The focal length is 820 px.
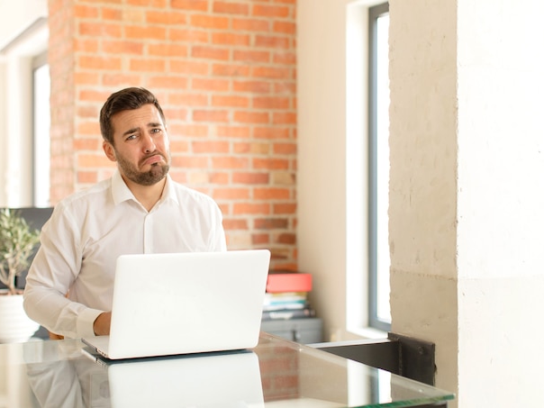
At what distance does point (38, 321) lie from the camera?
2.69m

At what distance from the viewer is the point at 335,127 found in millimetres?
4234

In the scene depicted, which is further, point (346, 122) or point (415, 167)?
point (346, 122)

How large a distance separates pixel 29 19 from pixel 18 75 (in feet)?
5.54

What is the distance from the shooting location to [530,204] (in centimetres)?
229

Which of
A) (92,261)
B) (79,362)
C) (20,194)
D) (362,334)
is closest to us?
(79,362)

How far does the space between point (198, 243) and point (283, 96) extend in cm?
189

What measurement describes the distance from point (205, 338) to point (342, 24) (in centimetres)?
265

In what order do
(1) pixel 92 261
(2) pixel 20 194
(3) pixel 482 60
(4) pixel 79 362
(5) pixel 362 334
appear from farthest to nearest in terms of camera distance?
(2) pixel 20 194, (5) pixel 362 334, (1) pixel 92 261, (3) pixel 482 60, (4) pixel 79 362

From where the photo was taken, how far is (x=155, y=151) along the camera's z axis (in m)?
2.78

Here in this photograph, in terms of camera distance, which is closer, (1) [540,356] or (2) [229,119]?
(1) [540,356]

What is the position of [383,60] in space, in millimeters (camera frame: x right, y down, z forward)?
(565, -728, 4147)

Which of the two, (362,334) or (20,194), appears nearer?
(362,334)

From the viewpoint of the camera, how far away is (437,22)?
2.26 m

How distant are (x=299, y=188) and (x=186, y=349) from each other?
9.37 feet

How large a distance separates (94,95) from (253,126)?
899 mm

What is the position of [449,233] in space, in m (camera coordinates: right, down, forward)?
(0.48, 0.08, 2.20)

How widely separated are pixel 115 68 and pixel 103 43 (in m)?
0.14

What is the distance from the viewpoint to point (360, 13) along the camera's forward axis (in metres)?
4.14

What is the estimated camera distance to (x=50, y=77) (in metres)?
4.65

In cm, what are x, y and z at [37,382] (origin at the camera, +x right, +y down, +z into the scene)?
(-46, 35, 161)

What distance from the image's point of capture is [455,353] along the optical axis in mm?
2184

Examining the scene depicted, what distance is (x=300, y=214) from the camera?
4.65 meters
